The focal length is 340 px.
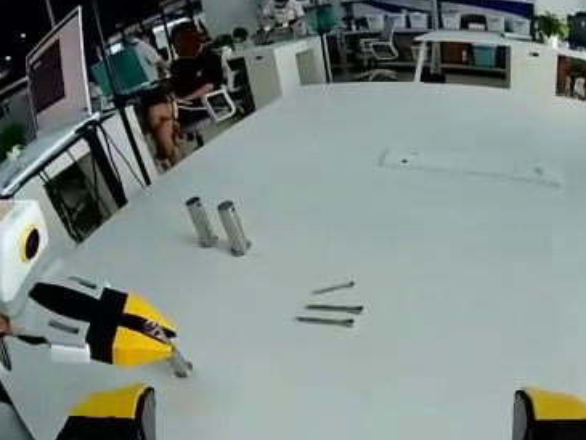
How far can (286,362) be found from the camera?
26.4cm

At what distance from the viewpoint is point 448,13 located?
12.546 feet

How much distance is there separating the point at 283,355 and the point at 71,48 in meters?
0.71

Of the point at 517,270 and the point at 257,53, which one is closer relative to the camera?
the point at 517,270

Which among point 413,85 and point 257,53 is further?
point 257,53

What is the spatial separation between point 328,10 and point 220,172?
4.01m

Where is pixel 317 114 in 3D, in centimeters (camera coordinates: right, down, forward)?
(5.6, -25.8, 80.6)

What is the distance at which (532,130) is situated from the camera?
1.803ft

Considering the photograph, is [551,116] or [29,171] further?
[551,116]

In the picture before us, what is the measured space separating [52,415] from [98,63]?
1933 millimetres

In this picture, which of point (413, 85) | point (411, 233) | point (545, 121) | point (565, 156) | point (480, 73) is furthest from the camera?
point (480, 73)

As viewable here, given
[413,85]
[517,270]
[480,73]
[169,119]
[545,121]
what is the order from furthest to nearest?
[480,73] → [169,119] → [413,85] → [545,121] → [517,270]

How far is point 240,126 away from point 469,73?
446.5 centimetres

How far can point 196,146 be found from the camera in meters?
2.57

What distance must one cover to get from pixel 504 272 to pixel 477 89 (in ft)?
2.54

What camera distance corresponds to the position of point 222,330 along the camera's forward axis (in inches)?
12.09

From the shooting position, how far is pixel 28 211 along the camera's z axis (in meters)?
0.18

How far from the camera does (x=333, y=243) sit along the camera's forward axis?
38.2 cm

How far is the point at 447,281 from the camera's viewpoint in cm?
29.7

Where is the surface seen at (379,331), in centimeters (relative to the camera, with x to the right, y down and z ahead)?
(7.3, 9.4, 27.0)

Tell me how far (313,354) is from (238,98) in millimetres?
3647

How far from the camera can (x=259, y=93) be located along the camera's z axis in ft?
11.12

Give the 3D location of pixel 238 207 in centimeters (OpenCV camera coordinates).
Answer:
(-8.0, -1.8, 49.5)
